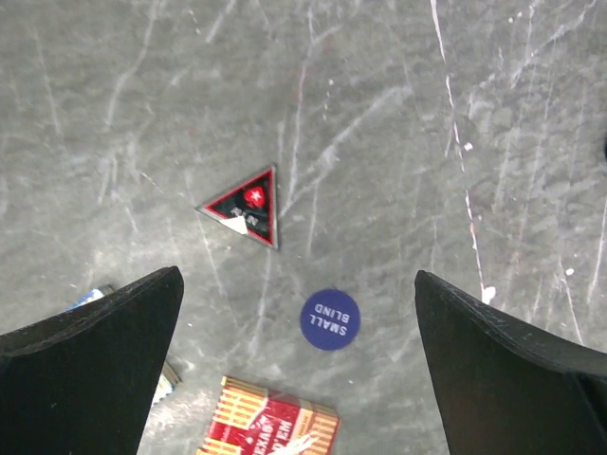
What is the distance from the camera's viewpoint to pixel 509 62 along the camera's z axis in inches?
13.88

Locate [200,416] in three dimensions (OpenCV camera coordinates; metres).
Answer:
(-0.078, 0.144, 0.310)

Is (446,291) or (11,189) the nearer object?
(446,291)

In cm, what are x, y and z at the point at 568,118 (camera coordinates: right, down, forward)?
(23.7, -9.7, 35.7)

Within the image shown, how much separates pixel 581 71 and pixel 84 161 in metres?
0.428

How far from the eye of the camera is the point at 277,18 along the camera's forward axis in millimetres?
329

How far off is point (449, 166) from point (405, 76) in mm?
84

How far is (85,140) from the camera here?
0.308 m

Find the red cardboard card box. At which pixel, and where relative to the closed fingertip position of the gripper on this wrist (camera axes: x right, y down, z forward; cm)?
[267,428], offset (-2.3, 12.8, 14.6)

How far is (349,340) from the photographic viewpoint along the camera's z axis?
0.323 metres

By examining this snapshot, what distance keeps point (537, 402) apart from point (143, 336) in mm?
100

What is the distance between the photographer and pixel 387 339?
32.9cm

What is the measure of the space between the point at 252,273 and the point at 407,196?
0.460 feet

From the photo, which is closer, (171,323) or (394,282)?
(171,323)

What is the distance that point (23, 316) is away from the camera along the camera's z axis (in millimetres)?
298

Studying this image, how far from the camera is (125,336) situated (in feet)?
0.352

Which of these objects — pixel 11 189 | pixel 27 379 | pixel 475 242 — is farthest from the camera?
pixel 475 242

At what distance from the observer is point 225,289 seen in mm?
316
